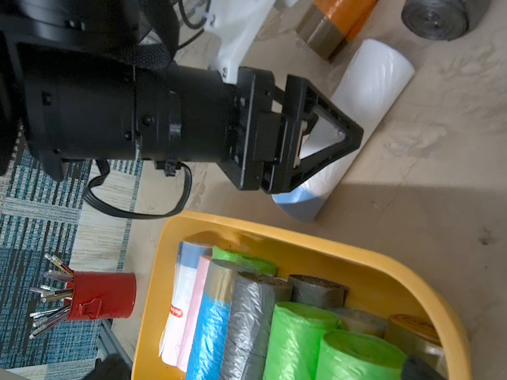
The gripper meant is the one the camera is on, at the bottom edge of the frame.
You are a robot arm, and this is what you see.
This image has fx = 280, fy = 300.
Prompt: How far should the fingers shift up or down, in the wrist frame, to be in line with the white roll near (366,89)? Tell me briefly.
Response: 6.7 centimeters up in the wrist view.

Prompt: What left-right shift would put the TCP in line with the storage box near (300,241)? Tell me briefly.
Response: About 2.5 centimeters right, I think.

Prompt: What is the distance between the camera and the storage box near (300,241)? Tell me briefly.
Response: About 19.5 centimeters from the camera.

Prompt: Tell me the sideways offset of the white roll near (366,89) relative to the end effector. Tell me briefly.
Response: Probably 8.0 centimeters right.

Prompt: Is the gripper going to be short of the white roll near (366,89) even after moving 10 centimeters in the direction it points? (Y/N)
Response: Y

